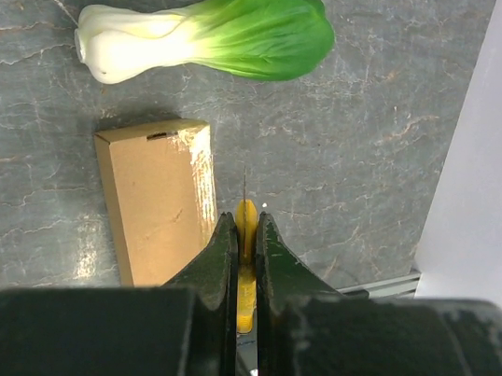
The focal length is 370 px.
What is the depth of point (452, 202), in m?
0.771
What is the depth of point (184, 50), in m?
0.303
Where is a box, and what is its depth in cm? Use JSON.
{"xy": [156, 166], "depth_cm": 31.8}
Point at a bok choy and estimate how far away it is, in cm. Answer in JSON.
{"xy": [261, 31], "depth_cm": 32.3}
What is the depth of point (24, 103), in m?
0.292
